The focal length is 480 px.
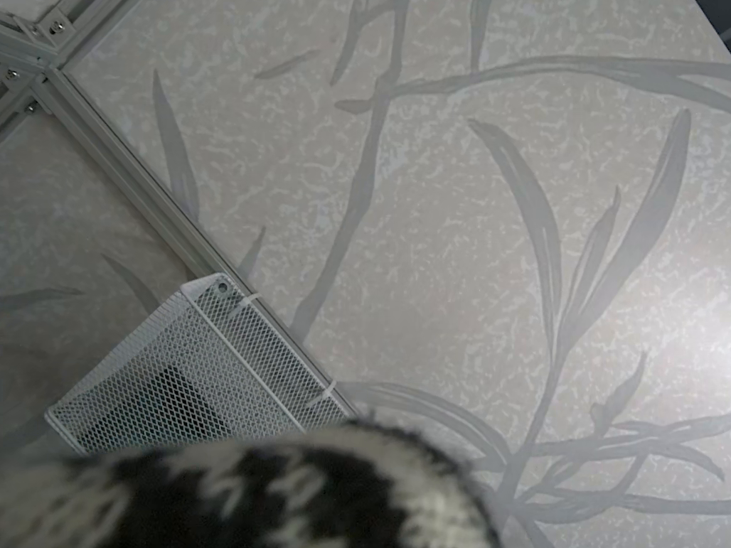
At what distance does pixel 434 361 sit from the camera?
563 millimetres

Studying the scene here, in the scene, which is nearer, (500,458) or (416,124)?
(416,124)

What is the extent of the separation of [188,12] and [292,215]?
0.225 m

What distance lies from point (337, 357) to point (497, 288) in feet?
0.669

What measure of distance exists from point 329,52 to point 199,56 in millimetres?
140

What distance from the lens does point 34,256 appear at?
0.601 m

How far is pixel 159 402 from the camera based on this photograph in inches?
21.05

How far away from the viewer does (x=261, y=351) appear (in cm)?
54.7

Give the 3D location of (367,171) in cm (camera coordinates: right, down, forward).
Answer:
(0.6, -10.8, 54.6)

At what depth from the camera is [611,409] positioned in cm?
54.2

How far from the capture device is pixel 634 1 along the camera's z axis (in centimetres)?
47.9

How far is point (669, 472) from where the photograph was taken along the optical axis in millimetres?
542

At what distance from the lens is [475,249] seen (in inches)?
21.31

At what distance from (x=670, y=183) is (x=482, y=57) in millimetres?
250

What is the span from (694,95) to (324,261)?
0.448 metres

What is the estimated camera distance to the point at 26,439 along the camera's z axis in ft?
2.084

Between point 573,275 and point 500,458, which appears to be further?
point 500,458

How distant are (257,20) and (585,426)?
573mm

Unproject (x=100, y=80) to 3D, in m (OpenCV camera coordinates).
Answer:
(-0.279, -0.195, 0.565)

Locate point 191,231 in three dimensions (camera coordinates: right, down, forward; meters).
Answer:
(-0.180, -0.042, 0.543)

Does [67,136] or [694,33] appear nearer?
[694,33]
